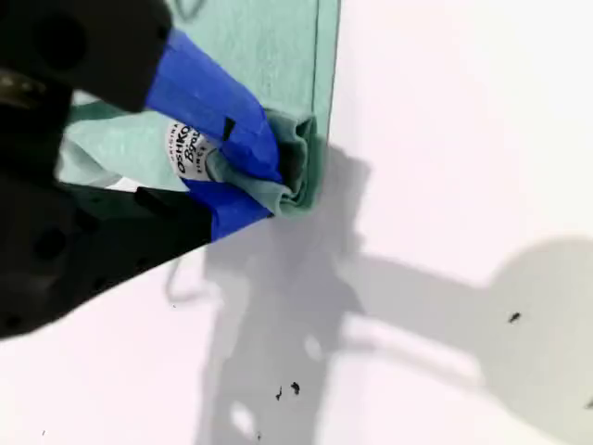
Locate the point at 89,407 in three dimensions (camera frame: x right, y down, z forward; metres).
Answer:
(-0.113, 0.105, 0.204)

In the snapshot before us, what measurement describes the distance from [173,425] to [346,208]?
0.130 metres

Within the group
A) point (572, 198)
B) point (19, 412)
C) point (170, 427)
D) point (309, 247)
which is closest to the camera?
point (572, 198)

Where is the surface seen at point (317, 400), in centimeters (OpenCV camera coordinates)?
(0.0, 5.9, 11.7)

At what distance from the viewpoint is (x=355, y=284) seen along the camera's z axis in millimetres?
104

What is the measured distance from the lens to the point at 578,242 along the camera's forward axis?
0.074m

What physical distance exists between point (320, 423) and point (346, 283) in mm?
48

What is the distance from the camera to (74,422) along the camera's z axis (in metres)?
0.214

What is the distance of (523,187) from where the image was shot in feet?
0.257

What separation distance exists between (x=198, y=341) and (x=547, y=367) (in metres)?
0.113

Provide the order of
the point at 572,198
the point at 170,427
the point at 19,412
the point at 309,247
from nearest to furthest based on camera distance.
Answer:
the point at 572,198, the point at 309,247, the point at 170,427, the point at 19,412

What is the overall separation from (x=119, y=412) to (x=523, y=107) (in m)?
0.209

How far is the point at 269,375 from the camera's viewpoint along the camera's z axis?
0.418ft

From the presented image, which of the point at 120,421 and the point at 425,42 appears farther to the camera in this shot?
the point at 120,421

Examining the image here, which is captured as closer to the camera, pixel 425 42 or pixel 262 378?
pixel 425 42

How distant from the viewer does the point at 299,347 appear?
0.118 meters

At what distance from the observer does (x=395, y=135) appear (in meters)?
0.093

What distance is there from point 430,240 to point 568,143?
0.033 m

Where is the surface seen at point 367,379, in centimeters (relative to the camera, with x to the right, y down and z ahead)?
(1.3, 4.7, 10.5)

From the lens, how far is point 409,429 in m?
0.100

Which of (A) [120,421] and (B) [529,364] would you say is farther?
(A) [120,421]

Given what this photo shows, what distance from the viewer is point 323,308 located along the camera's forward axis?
0.111 m
